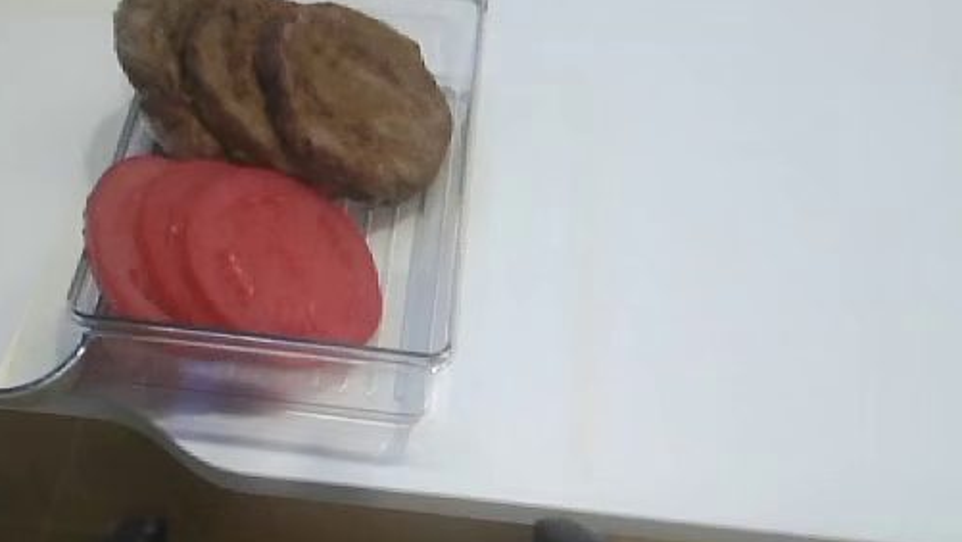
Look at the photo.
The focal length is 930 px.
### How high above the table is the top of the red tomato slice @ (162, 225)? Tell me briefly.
Its top is 5.2cm up.

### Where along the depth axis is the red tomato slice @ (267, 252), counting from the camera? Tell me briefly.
It's about 35.1cm away.

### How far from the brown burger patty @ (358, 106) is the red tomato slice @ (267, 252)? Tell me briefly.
Approximately 8.0cm.

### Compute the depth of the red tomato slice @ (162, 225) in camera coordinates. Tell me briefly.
It's 33.5cm away.

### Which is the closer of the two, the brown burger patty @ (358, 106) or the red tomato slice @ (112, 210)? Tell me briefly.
That's the red tomato slice.

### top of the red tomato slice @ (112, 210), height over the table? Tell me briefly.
It reaches 5.8cm.

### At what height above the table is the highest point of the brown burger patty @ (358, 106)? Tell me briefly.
Its top is 5.8cm up.

